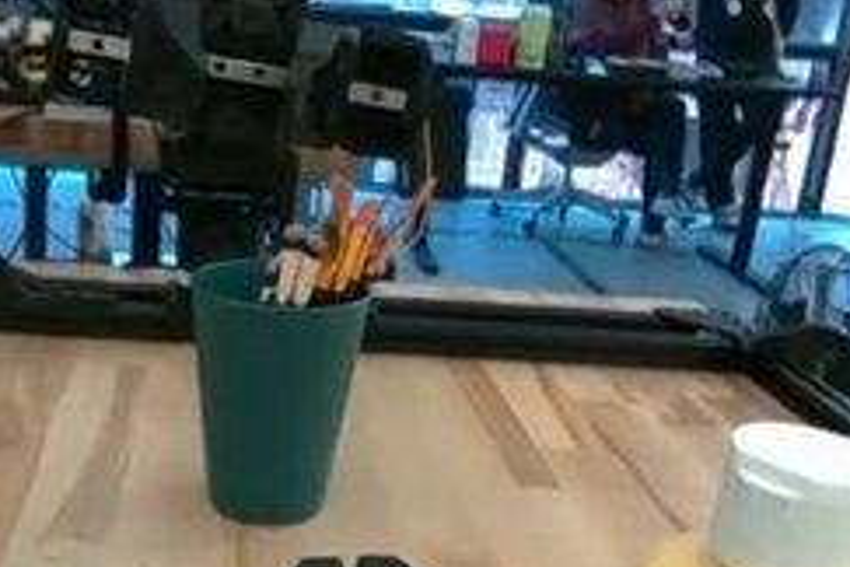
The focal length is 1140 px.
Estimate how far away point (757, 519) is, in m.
0.19
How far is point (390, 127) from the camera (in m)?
0.57
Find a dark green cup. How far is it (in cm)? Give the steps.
Pixel: (278, 355)
Opposite edges: (201, 392), (348, 392)
Span in pixels = 348 - 201 = 147 px
Actual span ≈ 6.4 cm
Depth = focal length × actual span / span in pixels = 1140 × 6.4 / 147 = 49.6 cm
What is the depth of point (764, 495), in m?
0.19
